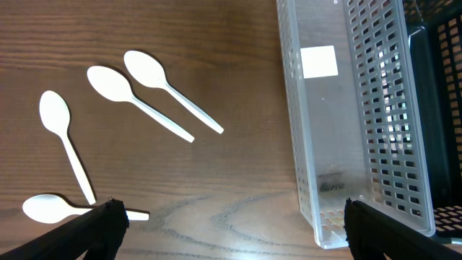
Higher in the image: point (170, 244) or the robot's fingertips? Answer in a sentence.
The robot's fingertips are higher in the image.
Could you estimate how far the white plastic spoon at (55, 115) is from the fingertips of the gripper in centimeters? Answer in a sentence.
The white plastic spoon at (55, 115) is located 33.6 centimetres from the end effector's fingertips.
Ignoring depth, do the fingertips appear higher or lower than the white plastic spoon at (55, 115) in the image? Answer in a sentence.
The fingertips are lower in the image.
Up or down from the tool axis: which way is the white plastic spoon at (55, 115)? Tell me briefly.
Move down.
